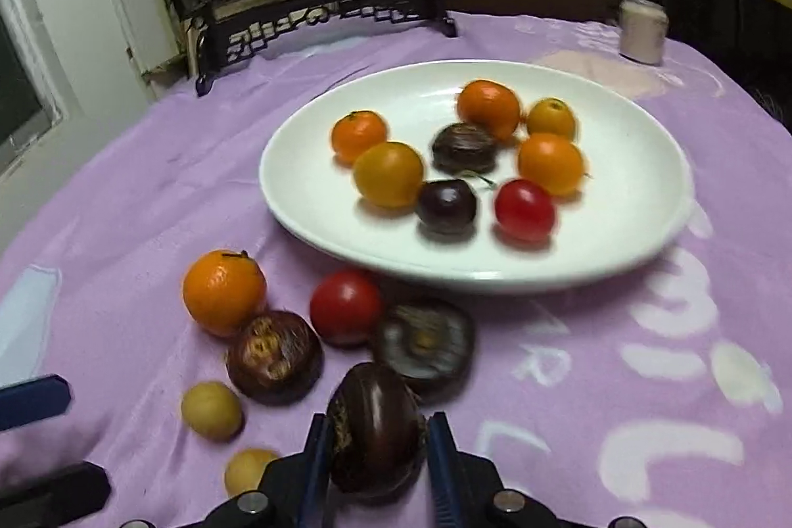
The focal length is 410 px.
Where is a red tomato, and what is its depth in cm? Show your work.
Pixel: (346, 313)
Opposite edges: (333, 274), (358, 344)
Span in the image = √((358 - 333)² + (344 - 274)²) = 74 px
Physical span ≈ 2.9 cm
Distance = focal length × physical span / span in the image = 410 × 2.9 / 74 = 16.1 cm
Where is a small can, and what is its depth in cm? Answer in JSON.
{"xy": [645, 23], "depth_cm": 31.7}
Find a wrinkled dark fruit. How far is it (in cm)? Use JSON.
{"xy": [374, 417], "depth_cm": 11.5}
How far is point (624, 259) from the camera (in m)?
0.134
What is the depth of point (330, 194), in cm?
23.0
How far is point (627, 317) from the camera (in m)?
0.157
